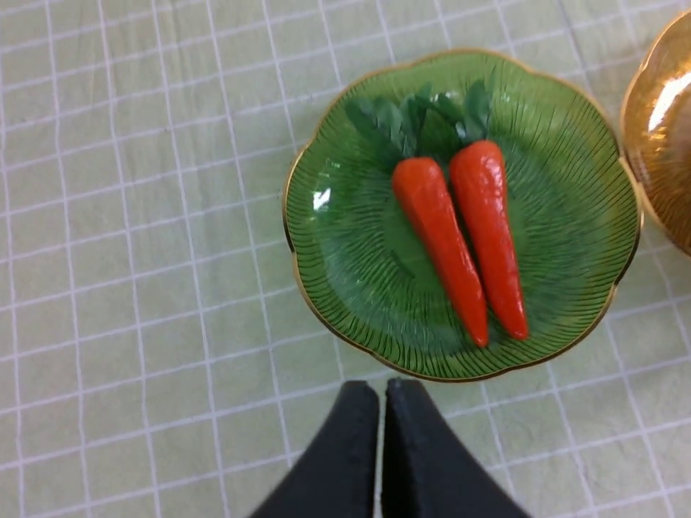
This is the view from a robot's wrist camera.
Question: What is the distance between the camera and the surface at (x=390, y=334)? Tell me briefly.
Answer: The depth is 46.0 centimetres.

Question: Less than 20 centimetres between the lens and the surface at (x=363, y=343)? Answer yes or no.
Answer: No.

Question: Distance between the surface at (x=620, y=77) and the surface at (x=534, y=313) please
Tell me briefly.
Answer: Around 21.0 centimetres, point to point.

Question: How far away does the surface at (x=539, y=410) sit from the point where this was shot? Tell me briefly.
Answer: 44.2 centimetres or so.

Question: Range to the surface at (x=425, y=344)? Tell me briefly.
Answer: Estimated at 45.8 centimetres.

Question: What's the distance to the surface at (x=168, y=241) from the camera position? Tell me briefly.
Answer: Approximately 51.5 centimetres.

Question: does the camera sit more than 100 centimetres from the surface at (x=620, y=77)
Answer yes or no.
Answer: No.

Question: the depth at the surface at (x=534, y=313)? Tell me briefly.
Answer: I'd estimate 45.9 centimetres.

